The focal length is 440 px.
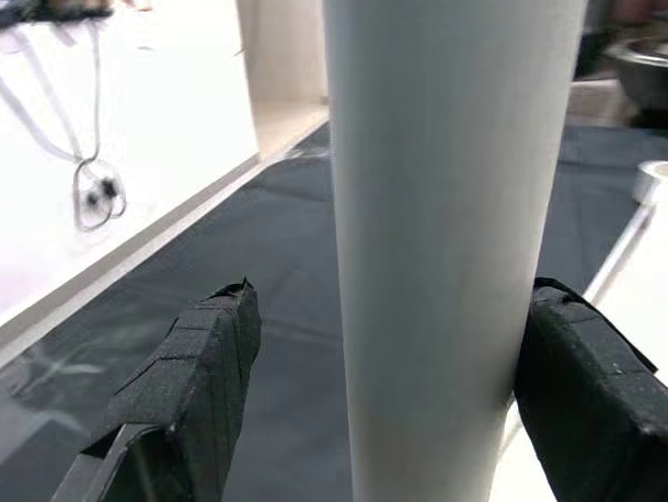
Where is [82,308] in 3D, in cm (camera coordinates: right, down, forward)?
(-22.0, 5.0, 38.9)

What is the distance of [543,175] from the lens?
0.215ft

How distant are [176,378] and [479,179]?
52 mm

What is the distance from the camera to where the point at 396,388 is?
0.080 meters

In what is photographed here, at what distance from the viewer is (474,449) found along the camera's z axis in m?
0.087

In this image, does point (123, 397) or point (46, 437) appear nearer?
point (123, 397)

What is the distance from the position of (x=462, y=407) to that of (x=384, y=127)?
0.052m

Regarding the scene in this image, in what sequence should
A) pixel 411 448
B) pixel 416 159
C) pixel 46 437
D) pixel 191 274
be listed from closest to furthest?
pixel 416 159 → pixel 411 448 → pixel 46 437 → pixel 191 274

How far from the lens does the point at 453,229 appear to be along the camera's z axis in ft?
0.211

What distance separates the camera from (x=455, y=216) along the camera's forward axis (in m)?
0.063

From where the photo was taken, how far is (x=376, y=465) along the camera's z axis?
9.3cm

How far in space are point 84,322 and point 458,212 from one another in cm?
39.0

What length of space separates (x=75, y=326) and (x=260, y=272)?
0.530 ft

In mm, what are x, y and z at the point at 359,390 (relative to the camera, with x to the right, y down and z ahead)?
(5, 27, 87)

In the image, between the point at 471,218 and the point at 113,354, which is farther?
the point at 113,354

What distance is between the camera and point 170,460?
61 millimetres

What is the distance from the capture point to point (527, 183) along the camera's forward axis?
6.4 cm

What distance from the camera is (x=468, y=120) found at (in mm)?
58

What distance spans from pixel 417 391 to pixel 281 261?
372 millimetres

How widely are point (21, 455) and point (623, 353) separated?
0.324 m

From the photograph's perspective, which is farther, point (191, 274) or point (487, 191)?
point (191, 274)

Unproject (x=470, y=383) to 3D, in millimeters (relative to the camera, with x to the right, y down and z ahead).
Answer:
(24, 23, 77)

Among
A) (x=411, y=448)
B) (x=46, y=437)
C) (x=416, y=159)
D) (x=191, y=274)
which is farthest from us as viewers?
(x=191, y=274)
